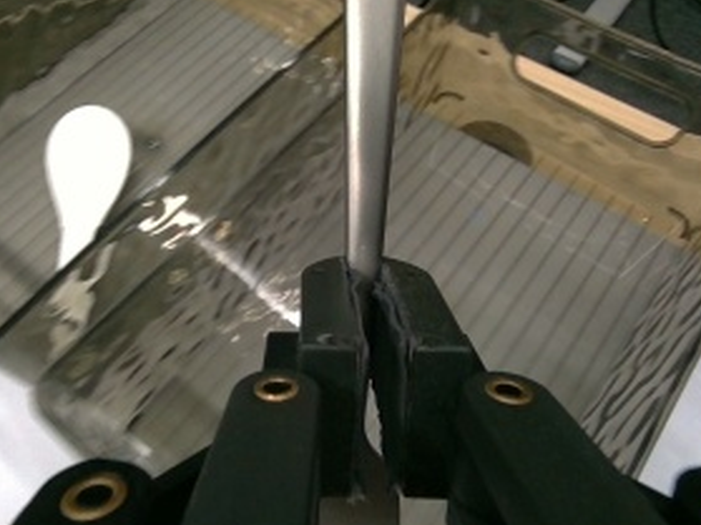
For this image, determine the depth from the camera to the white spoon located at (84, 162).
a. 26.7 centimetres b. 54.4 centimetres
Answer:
a
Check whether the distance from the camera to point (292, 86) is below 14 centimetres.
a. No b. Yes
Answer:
a
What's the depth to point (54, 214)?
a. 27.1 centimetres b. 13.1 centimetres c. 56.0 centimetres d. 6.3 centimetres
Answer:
a
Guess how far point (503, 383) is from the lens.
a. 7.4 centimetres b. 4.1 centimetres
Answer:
a
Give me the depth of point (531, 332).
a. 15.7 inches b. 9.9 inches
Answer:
b
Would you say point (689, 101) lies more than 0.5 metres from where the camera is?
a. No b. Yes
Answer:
a
